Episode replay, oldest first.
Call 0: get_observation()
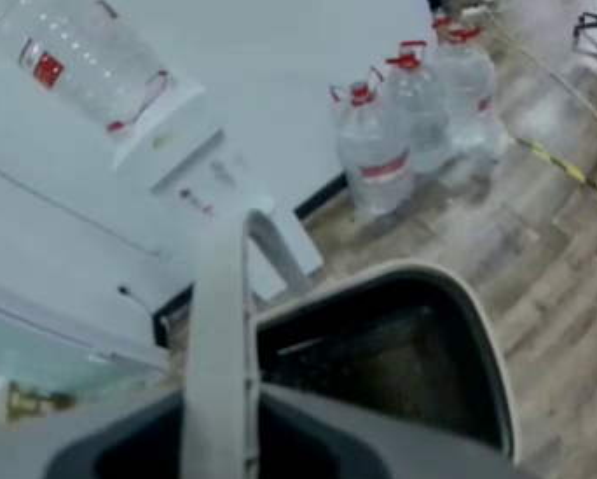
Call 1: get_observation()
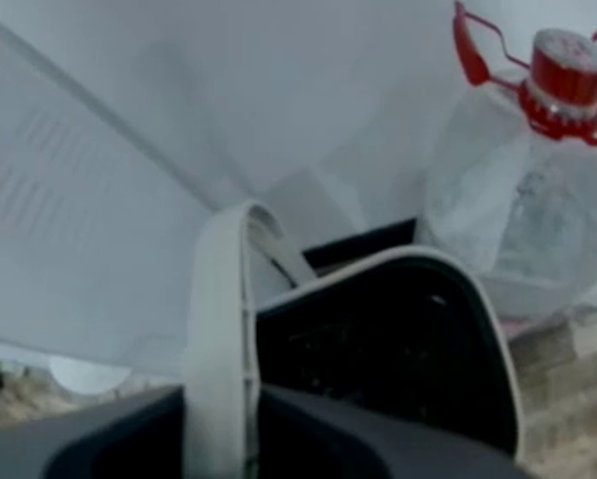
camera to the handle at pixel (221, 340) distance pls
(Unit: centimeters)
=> 9.1
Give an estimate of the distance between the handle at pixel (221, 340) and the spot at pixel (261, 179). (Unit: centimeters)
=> 34.8
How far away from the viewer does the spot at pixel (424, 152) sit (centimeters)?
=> 39.7
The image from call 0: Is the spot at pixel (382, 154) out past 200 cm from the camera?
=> Nope.
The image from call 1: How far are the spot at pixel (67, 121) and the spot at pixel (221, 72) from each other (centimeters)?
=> 17.8
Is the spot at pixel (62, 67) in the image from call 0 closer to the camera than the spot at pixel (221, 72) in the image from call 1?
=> Nope.
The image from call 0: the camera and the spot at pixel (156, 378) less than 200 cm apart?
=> Yep.
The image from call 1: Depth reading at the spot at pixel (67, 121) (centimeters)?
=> 19.8
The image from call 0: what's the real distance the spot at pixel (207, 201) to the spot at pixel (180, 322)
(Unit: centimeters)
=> 85.8
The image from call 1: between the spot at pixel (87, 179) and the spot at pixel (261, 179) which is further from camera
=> spot at pixel (261, 179)
